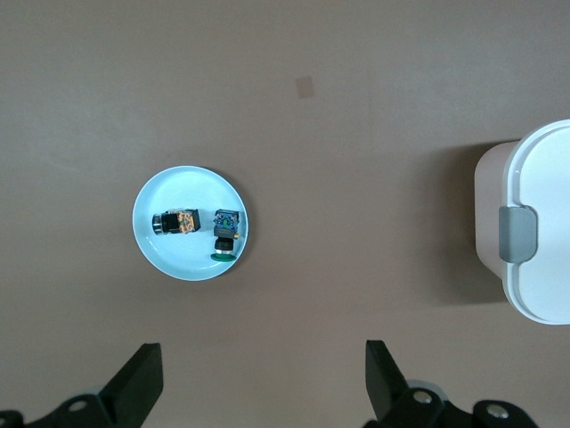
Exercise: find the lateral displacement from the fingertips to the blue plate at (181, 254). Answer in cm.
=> 16.5 centimeters to the left.
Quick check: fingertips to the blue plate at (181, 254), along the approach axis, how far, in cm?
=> 39.9 centimeters.
